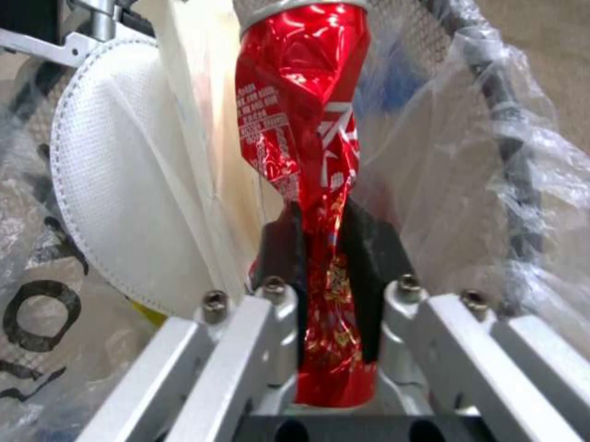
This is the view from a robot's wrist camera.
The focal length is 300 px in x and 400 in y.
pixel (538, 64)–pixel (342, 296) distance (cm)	102.5
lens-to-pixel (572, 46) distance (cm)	85.9
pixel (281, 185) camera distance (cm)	11.5
